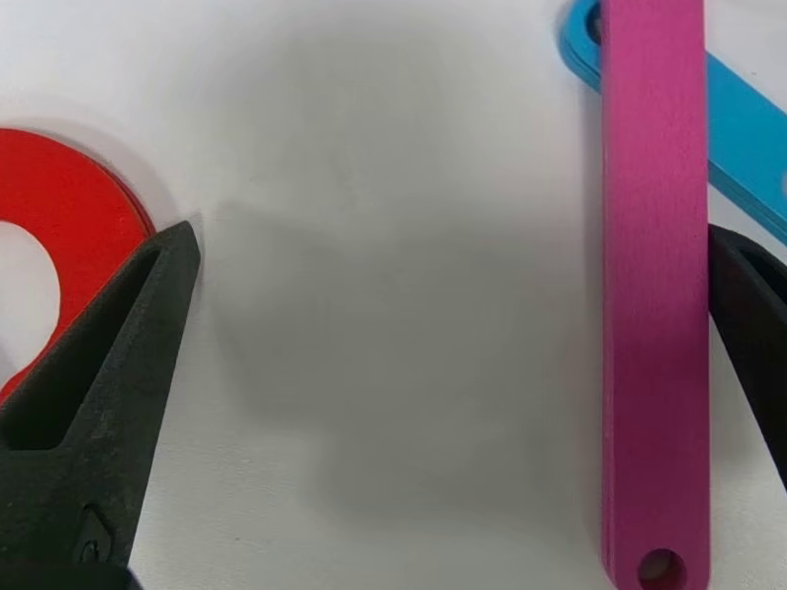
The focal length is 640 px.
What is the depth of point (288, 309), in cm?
13.0
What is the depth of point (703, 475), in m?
0.113
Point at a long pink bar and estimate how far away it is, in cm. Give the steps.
Pixel: (656, 531)
Edges: (604, 269), (707, 269)
Span in the image = 707 - 604 = 103 px
Real span: about 1.8 cm
Depth = focal length * real span / span in the image = 640 * 1.8 / 103 = 11.2 cm
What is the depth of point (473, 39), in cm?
13.8
